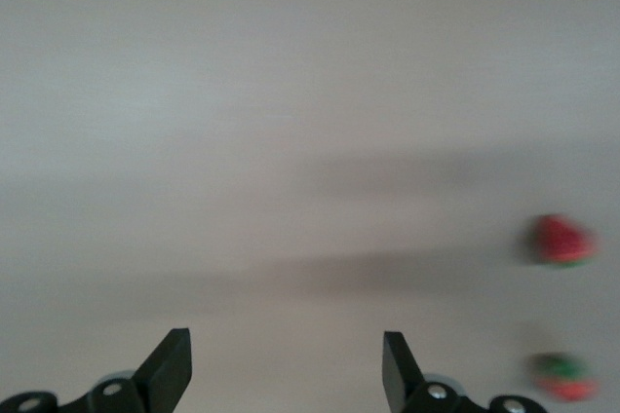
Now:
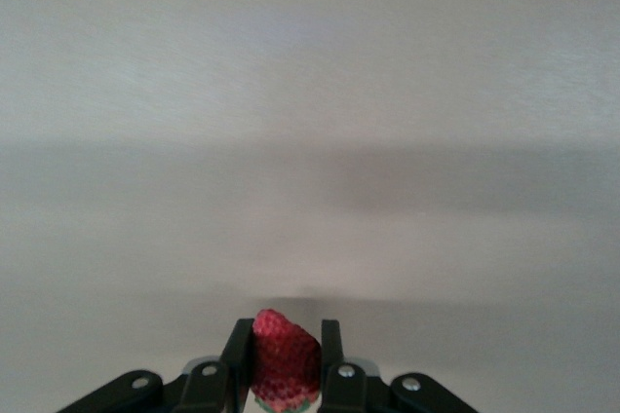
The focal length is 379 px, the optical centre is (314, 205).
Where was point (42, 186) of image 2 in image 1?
[331, 154]
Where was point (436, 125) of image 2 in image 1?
[593, 93]
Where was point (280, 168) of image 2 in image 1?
[496, 128]
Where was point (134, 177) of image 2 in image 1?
[398, 142]
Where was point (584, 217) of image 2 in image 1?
out of view
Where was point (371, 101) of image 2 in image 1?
[554, 82]
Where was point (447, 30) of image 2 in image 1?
[601, 35]
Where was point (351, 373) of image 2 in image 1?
on the gripper
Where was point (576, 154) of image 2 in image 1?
out of view
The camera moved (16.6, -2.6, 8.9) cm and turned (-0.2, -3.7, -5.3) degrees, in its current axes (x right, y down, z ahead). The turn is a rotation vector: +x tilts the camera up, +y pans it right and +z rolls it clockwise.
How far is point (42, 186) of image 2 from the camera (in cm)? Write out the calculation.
In image 1: (331, 154)
Lens distortion: small
Without the rotation = (331, 154) rotated by (0.2, 3.7, 5.3) degrees = (360, 155)
Shift in x = 360 − 42 = 318 px
Pixels from centre = 360 − 314 = 46 px
Depth = (focal length × move right − pixels from centre × move ahead) ÷ shift = (379 × 16.6 − 46 × 8.9) ÷ 318 = (6291.4 − 409.4) ÷ 318 = 5882 ÷ 318 = 18.5 cm
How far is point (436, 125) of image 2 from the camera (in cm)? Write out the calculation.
In image 1: (593, 93)
Lens distortion: small
Without the rotation = (593, 93) rotated by (0.2, 3.7, 5.3) degrees = (643, 114)
Shift in x = 643 − 436 = 207 px
Pixels from centre = 643 − 314 = 329 px
Depth = (focal length × move right − pixels from centre × move ahead) ÷ shift = (379 × 16.6 − 329 × 8.9) ÷ 207 = (6291.4 − 2928.1) ÷ 207 = 3363.3 ÷ 207 = 16.2 cm
